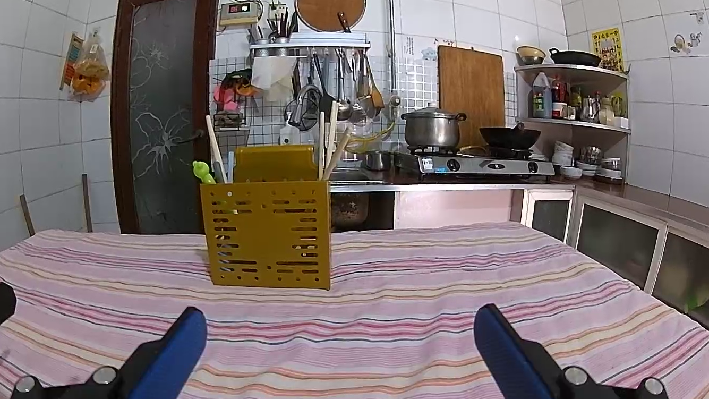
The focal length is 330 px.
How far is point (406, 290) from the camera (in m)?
0.364
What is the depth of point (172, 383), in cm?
7.5
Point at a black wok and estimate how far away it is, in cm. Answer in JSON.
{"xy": [509, 137], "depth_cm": 133.6}
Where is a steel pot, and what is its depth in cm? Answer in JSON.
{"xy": [432, 127], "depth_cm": 129.3}
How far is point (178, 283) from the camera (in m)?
0.374
